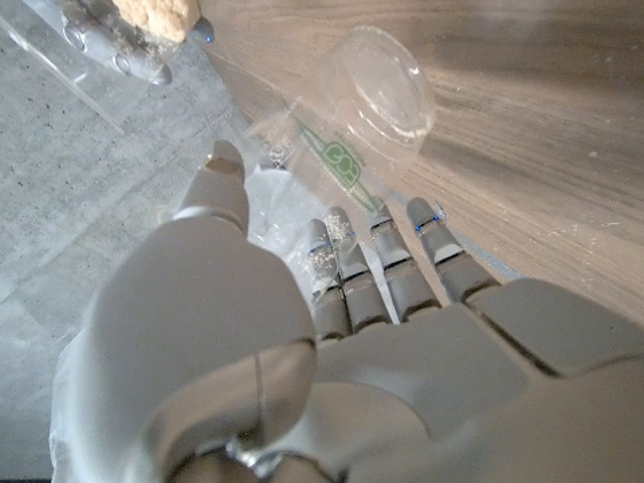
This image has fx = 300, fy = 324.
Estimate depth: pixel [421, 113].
Around 147 mm

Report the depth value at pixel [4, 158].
Around 727 mm

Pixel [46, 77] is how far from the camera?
Around 696 mm

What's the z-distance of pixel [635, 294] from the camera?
Around 170 mm

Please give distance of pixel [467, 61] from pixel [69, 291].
Around 1222 mm

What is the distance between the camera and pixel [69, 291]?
Around 959 mm

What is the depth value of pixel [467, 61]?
Around 165 mm

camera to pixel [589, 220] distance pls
Around 164 mm

